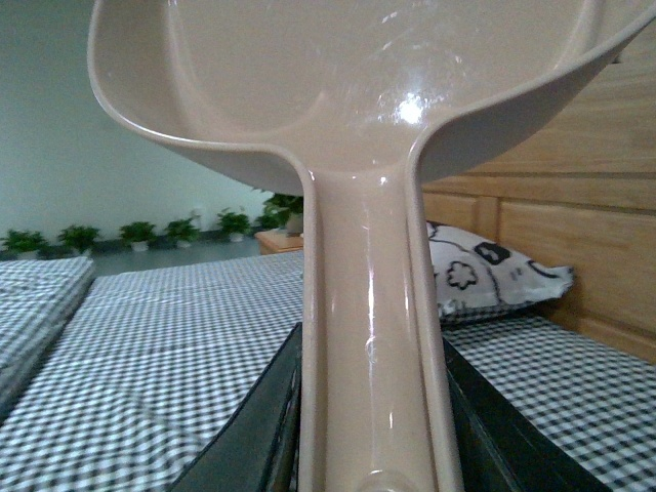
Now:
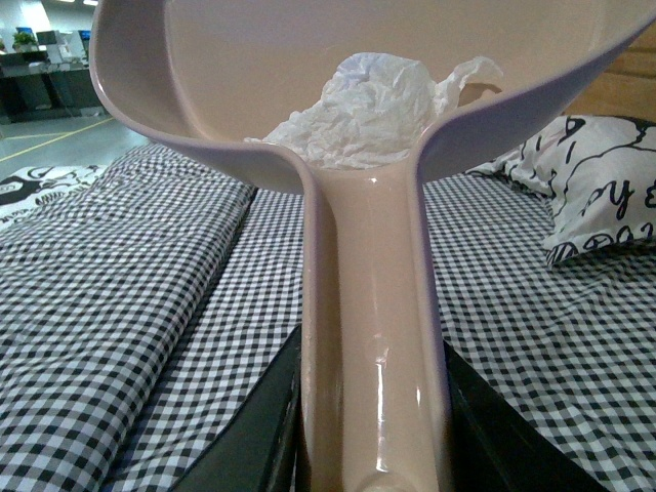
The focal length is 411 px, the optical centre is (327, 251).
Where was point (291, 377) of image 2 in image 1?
on the gripper
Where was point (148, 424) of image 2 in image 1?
out of view
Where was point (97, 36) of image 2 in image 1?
moved
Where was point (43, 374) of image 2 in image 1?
out of view
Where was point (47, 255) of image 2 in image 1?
out of view
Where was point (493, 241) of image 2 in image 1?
hidden
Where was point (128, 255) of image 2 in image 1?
out of view
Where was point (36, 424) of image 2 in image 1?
out of view
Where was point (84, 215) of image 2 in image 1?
out of view
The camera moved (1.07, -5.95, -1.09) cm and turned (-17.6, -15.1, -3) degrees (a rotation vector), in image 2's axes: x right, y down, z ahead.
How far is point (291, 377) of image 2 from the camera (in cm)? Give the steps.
Match in image 1: it moves with the camera, so can't triangulate
Depth ~ 7.7 cm
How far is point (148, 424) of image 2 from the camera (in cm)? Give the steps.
Match in image 1: out of view, so can't triangulate
Depth ~ 50.1 cm
